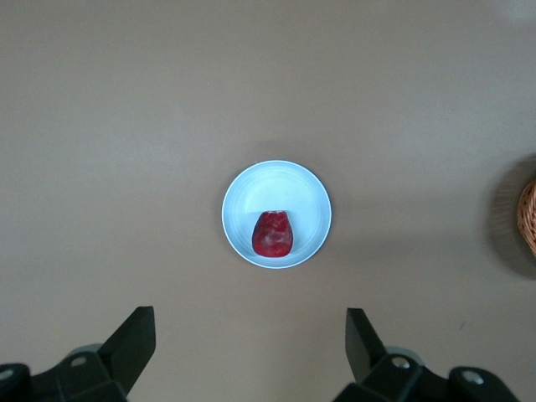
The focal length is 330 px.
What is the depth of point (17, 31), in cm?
58.2
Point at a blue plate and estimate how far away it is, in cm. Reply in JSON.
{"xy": [276, 187], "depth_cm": 60.6}
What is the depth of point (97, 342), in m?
0.644
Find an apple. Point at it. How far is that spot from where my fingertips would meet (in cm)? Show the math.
Where the fingertips would meet: pixel (250, 327), depth ≈ 16.4 cm
Apple: pixel (272, 234), depth ≈ 54.6 cm
Forward = object depth - fingertip depth = 54.6 - 16.4 = 38.2 cm
Right of the fingertips ≈ 1.4 cm
Down from the fingertips ≈ -1.3 cm
Distance = √(forward² + right² + down²) = √(38.2² + 1.4² + (-1.3)²) = 38.2 cm
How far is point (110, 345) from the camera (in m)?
0.116
